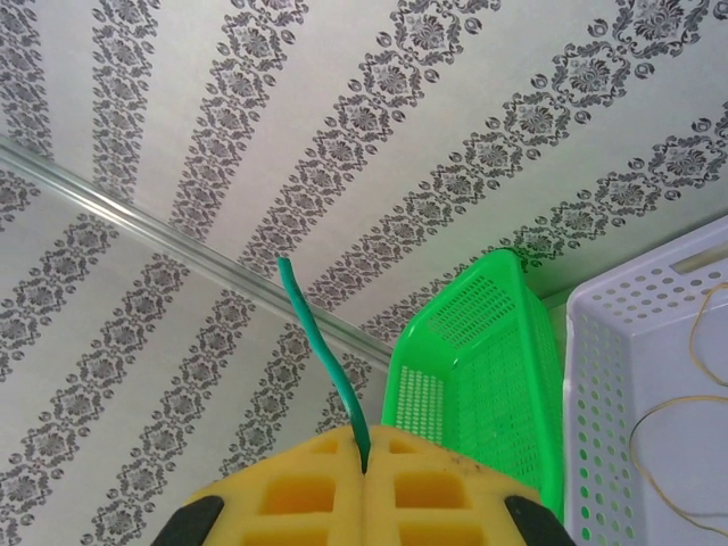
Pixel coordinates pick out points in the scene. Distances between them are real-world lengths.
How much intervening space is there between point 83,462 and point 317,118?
58.5 centimetres

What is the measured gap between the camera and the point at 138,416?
0.694 m

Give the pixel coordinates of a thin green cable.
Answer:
[341,382]

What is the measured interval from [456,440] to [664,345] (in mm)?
296

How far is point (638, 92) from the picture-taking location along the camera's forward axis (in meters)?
0.383

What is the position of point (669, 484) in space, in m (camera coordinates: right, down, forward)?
(0.246, 0.166, 0.357)

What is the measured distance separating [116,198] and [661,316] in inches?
31.97

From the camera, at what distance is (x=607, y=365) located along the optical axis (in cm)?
42.2

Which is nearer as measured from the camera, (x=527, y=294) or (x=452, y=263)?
(x=527, y=294)

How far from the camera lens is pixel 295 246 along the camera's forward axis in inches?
28.99

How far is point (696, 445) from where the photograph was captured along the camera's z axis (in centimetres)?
35.3

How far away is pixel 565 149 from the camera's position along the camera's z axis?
0.448 m

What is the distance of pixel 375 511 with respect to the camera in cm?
6.1

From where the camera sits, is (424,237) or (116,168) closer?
(424,237)

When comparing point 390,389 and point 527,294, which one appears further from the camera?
point 390,389

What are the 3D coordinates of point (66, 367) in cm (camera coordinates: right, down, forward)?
(-45.1, 13.7, 67.1)

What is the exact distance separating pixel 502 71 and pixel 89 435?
2.372ft

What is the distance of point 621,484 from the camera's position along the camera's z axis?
1.195 ft
